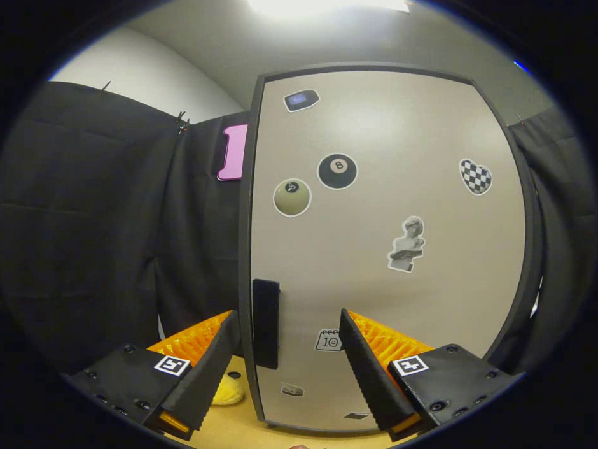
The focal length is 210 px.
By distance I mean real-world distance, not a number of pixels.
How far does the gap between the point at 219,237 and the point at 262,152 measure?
639 millimetres

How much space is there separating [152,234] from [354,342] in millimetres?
1063

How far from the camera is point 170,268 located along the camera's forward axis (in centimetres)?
80.9

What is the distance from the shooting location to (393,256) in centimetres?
19.5

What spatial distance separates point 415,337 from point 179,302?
39.42 inches

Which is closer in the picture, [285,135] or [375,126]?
[375,126]

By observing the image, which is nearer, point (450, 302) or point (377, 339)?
point (377, 339)

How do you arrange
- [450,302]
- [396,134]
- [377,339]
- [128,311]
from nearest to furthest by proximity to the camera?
[377,339], [450,302], [396,134], [128,311]

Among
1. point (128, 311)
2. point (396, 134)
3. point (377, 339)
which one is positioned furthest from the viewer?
point (128, 311)

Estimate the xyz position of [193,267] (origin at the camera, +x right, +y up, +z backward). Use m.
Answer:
(-0.469, -0.213, -0.797)

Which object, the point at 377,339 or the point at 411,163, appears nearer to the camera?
the point at 377,339

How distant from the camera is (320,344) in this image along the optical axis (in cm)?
21.4

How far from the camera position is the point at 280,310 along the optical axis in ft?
0.762

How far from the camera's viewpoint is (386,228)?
0.200m

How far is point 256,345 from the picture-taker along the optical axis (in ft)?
0.678

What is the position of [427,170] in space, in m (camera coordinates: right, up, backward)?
(0.142, 0.068, -0.186)

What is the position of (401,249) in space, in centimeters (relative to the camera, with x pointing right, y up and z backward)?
(10.8, -2.9, -19.3)

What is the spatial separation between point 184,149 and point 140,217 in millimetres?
464

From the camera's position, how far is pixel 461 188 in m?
0.170

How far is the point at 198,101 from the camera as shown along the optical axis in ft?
4.518

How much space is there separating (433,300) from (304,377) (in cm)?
21.5

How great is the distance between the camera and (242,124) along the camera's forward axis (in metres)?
0.861

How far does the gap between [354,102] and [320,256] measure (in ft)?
0.751
